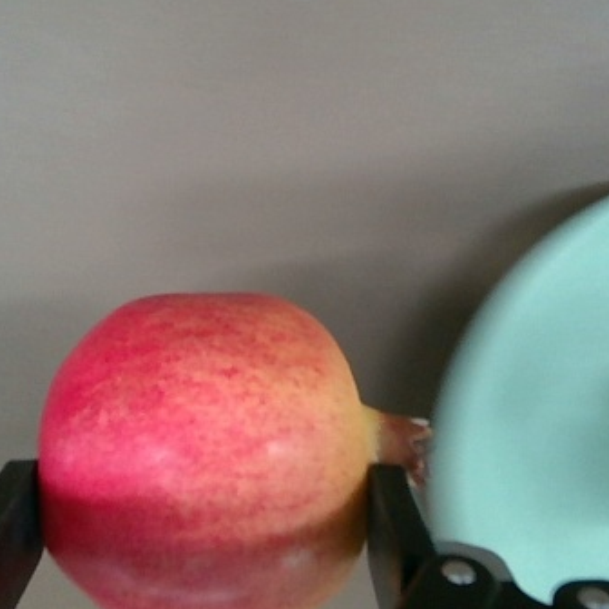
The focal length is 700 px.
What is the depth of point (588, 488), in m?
0.295
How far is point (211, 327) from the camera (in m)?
0.139
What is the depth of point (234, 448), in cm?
12.4
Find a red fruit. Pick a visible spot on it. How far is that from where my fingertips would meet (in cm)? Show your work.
Where the fingertips would meet: pixel (210, 490), depth ≈ 16.4 cm
Red fruit: pixel (209, 435), depth ≈ 12.4 cm
Ahead = object depth - fingertip depth = 12.4 - 16.4 = -4.0 cm
Right of the fingertips ≈ 0.2 cm
Down from the fingertips ≈ -2.4 cm
Straight-line distance = sqrt(ahead^2 + right^2 + down^2) = sqrt((-4.0)^2 + 0.2^2 + (-2.4)^2) = 4.7 cm
